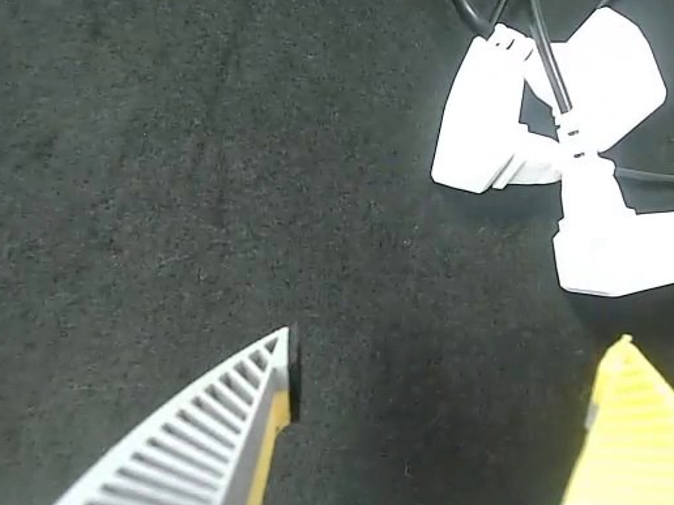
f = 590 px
Give me the range from the camera to pixel (536,380). Answer: About 19.4 centimeters.
Compute the depth of pixel (652,423) in camera coordinates. Answer: I'd say 10.3 centimeters.
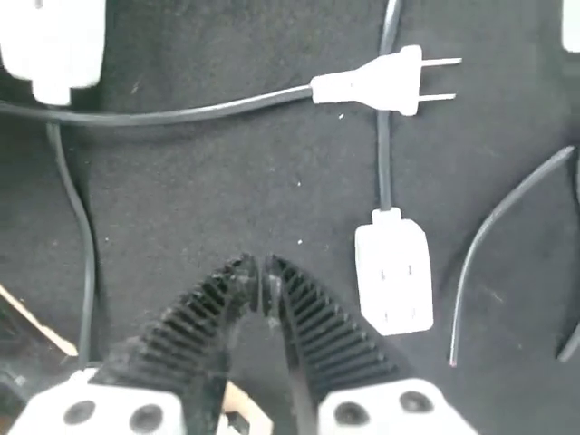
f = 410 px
Give me the range from the camera to pixel (111,99). Answer: About 16.6 centimeters.
Compute the depth of pixel (159,207) in camera coordinates. Answer: I'd say 18.3 centimeters.
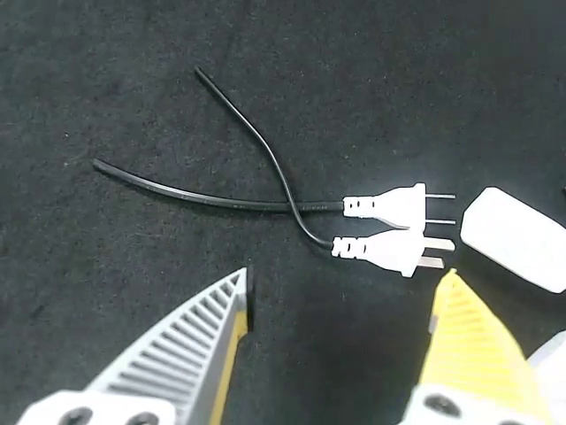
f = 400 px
Give me the range from the camera to pixel (164,289). Answer: About 18.2 centimeters.
Compute the depth of pixel (103,147) in camera coordinates. Answer: I'd say 20.5 centimeters.
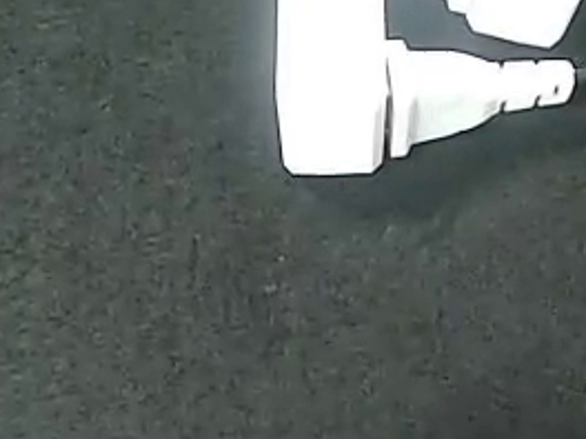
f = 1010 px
Give me the range from the camera to pixel (207,413). Answer: About 19.4 centimeters.
Compute the depth of pixel (391,21) in camera coordinates. Answer: I'd say 22.5 centimeters.
